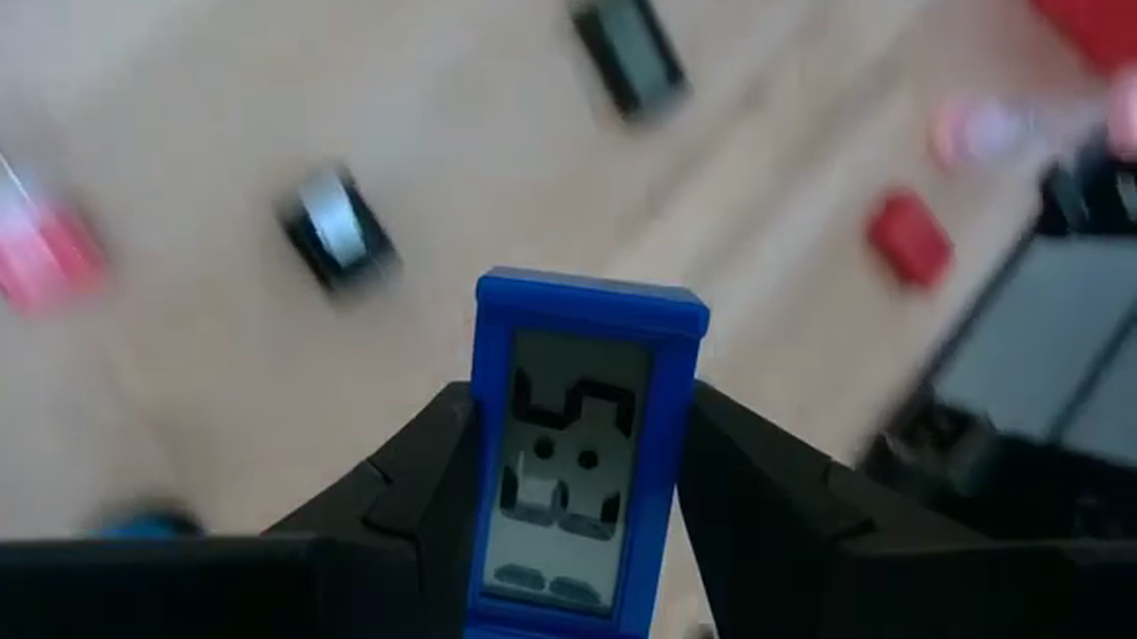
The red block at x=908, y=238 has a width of 3.7 cm.
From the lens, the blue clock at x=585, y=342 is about 9.3 cm away.
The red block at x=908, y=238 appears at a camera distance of 37.6 cm.
